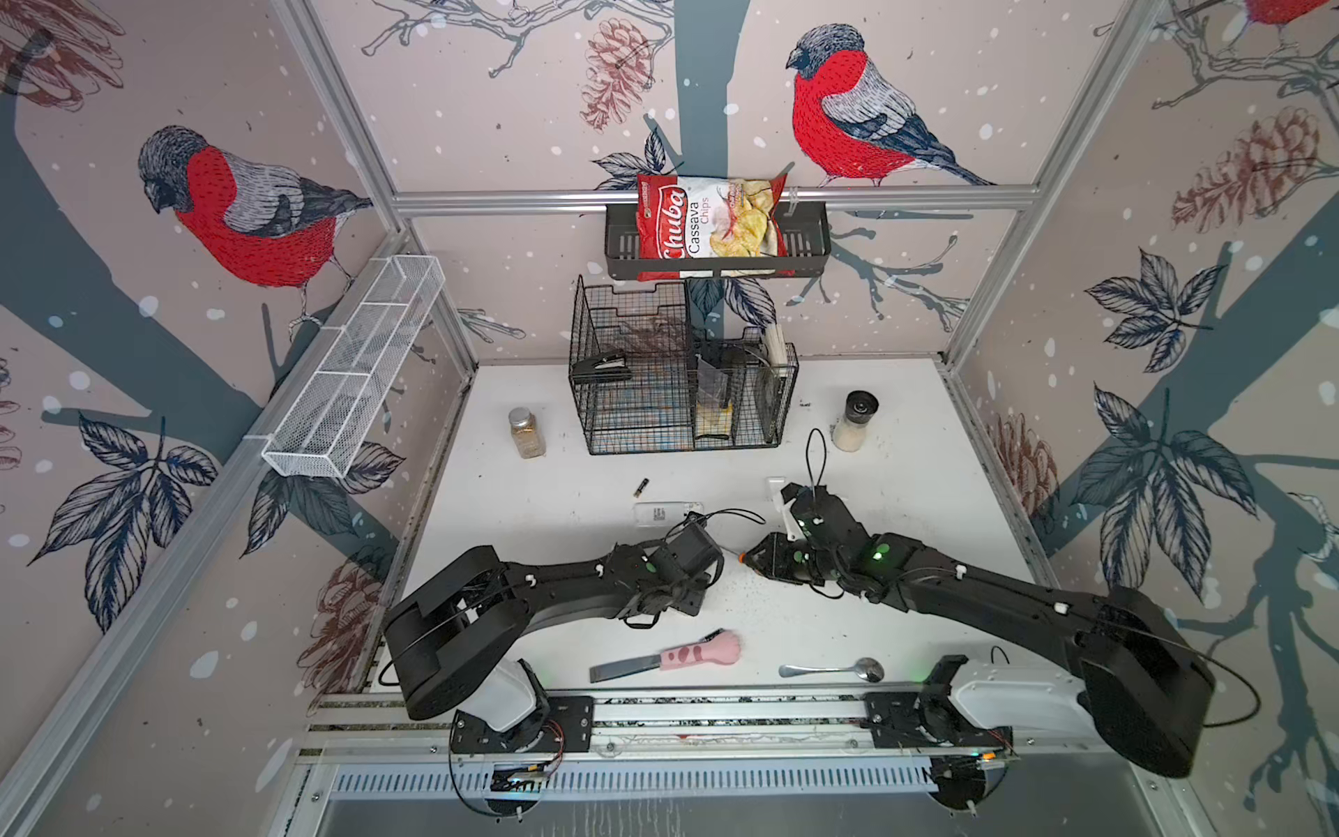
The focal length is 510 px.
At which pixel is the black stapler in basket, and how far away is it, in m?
(599, 369), 0.911 m
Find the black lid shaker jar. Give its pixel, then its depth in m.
(851, 433), 1.037 m
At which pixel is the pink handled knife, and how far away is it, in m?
(720, 646), 0.801 m
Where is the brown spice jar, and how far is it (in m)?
(524, 427), 0.992 m
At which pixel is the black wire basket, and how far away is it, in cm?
(633, 373), 89.5 cm
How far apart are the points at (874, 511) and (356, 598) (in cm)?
93.8
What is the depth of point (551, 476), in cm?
103.1
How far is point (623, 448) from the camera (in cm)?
106.0
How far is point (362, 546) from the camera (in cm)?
88.7
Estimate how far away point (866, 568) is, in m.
0.615
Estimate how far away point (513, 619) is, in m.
0.438
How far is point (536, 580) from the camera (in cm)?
49.4
